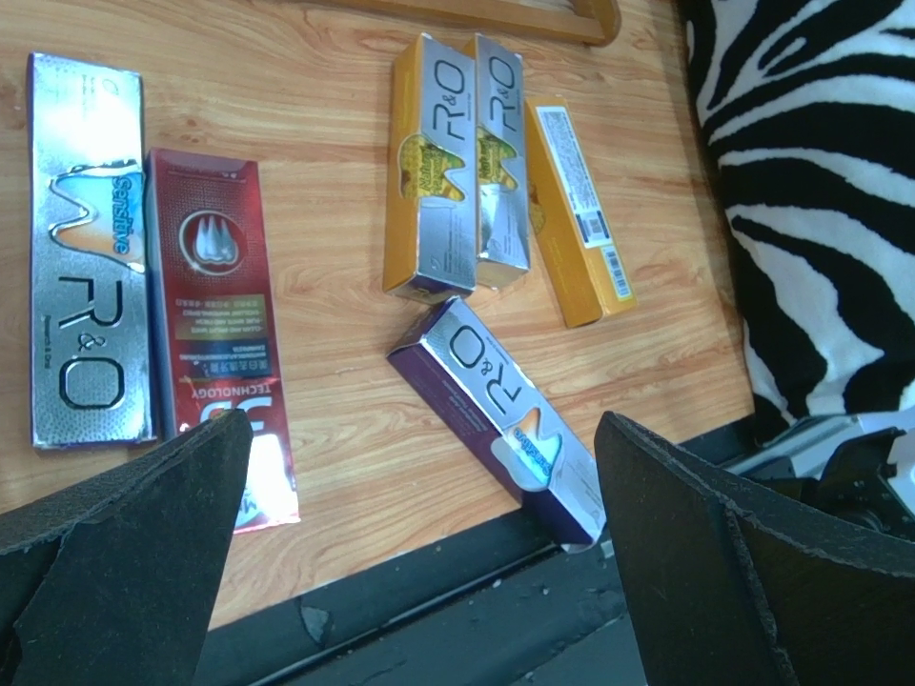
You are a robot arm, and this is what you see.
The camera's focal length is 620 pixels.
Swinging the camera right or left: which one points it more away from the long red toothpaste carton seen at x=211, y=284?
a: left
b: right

b

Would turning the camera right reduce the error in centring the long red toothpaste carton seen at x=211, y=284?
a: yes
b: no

b

